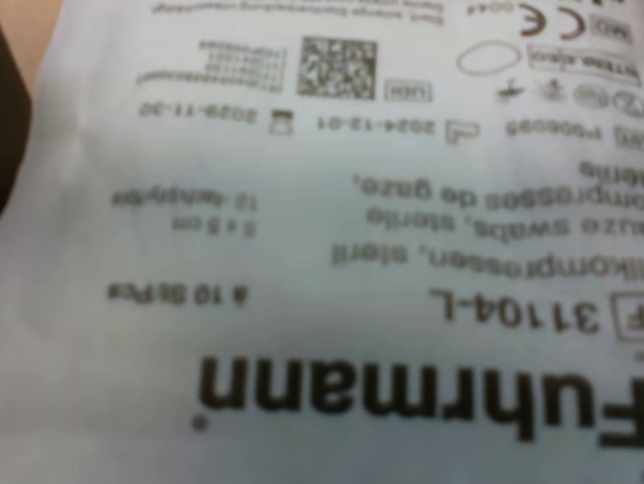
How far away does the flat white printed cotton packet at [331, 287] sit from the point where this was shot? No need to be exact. approx. 7 cm
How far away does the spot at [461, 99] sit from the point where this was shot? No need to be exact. approx. 9 cm
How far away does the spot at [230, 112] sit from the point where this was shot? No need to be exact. approx. 9 cm
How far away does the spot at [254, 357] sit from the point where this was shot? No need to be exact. approx. 7 cm
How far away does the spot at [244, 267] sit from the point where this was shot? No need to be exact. approx. 8 cm
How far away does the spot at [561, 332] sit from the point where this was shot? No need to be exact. approx. 7 cm
